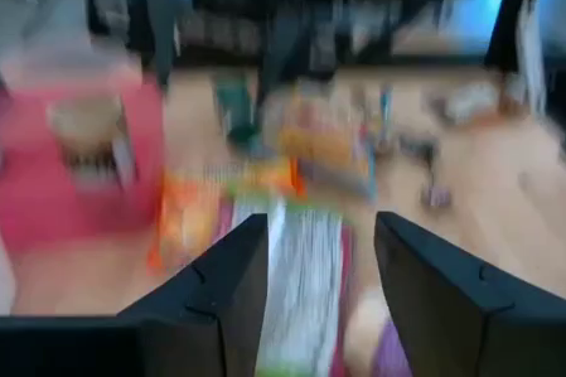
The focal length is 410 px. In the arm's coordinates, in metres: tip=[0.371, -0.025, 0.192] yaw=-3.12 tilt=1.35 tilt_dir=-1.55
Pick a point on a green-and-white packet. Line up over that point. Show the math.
Green-and-white packet: pixel (303, 264)
Spot straight below the gripper: below the picture
Error right in the picture ≈ 0.007 m
Error up in the picture ≈ 0.120 m
Picture right, in the arm's axes = (cos(yaw), sin(yaw)) = (cos(-3.12), sin(-3.12)) = (-1.000, -0.022)
Picture up, in the arm's axes = (-sin(yaw), cos(yaw)) = (0.022, -1.000)
Move = error right * picture right + error up * picture up = 0.007 * (-1.000, -0.022) + 0.120 * (0.022, -1.000) = (-0.004, -0.120) m
Target = tip + move = (0.371, -0.025) + (-0.004, -0.120) = (0.367, -0.145) m
Length of the move = sqrt((-0.004)^2 + (-0.120)^2) = 0.120 m
Lined up before the move (within 0.02 m)? 0.120 >= 0.02, so no
